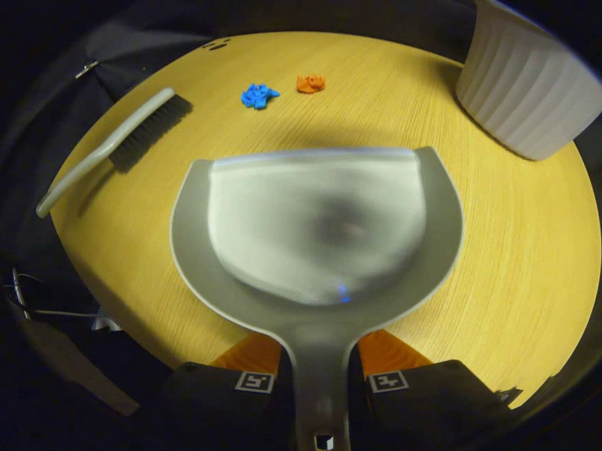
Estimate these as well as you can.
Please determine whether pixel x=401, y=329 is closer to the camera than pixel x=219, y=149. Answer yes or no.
Yes.
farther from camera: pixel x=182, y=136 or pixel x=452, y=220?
pixel x=182, y=136
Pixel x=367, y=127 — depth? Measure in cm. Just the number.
21.0
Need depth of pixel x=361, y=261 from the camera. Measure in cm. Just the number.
15.7
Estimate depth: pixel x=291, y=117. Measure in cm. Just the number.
22.6
